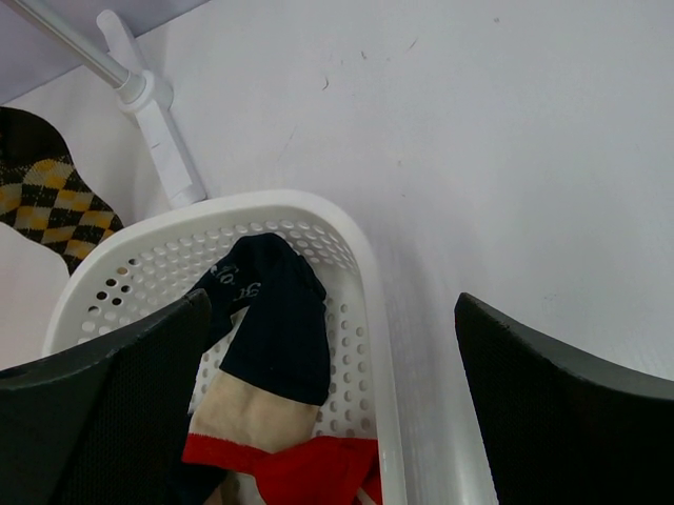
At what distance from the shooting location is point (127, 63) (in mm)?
487

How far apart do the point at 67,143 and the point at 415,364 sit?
507 mm

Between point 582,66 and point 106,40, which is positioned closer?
point 582,66

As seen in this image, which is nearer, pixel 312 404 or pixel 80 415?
pixel 80 415

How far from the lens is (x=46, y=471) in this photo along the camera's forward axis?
68mm

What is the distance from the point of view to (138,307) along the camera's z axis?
0.320 m

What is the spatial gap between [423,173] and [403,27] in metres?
0.154

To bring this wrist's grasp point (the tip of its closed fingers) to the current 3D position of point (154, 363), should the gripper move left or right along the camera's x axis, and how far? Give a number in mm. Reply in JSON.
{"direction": "left", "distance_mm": 43}

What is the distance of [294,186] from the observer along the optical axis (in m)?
0.352

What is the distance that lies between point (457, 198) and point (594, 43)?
0.150 m

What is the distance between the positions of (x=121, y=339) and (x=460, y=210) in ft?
0.789

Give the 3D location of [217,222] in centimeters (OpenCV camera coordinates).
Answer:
(-7.7, -1.9, 26.3)

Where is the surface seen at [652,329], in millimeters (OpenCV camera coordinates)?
(172, 43, 224)

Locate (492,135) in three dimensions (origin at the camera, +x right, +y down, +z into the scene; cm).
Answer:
(11.2, -8.5, 30.0)

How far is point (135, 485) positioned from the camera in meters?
0.094

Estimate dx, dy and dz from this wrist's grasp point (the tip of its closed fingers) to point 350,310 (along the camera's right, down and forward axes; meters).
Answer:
(0.011, 0.023, 0.138)

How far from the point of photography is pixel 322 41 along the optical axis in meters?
0.401

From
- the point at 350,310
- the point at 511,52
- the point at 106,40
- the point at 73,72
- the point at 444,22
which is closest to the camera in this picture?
the point at 350,310

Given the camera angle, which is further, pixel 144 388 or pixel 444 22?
pixel 444 22

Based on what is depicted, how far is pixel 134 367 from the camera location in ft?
0.305

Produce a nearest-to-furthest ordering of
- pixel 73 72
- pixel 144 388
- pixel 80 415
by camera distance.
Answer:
pixel 80 415 < pixel 144 388 < pixel 73 72

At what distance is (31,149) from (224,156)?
15.3 centimetres

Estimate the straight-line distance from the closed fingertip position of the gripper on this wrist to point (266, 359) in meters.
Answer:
0.118

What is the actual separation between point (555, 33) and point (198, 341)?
0.336 metres

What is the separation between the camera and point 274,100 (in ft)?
1.306

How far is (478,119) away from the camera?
1.011 ft

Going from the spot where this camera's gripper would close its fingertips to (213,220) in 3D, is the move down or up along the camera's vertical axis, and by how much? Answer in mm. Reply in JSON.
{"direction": "up", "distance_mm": 38}
